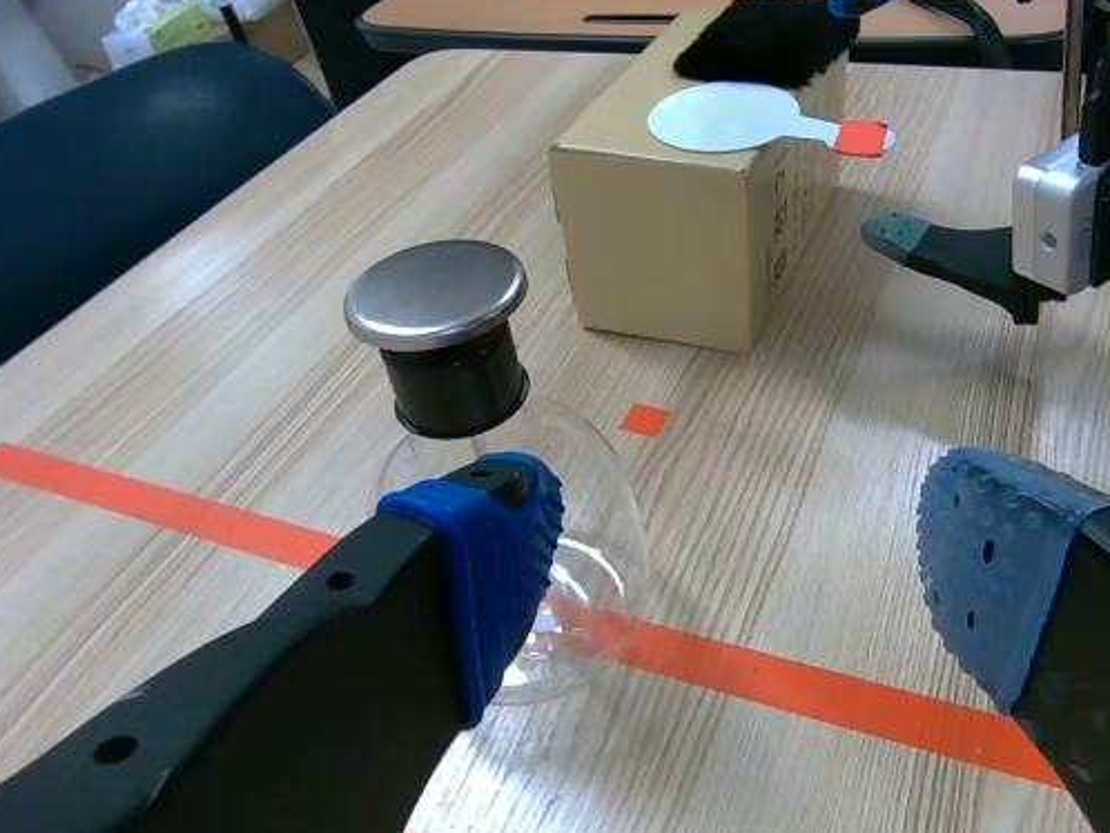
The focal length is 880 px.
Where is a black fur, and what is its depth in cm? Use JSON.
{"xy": [781, 41], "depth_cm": 43.4}
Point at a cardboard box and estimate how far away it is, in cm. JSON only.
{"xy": [687, 241], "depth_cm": 41.0}
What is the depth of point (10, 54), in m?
2.015
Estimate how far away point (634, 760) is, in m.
0.299
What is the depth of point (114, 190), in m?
0.610
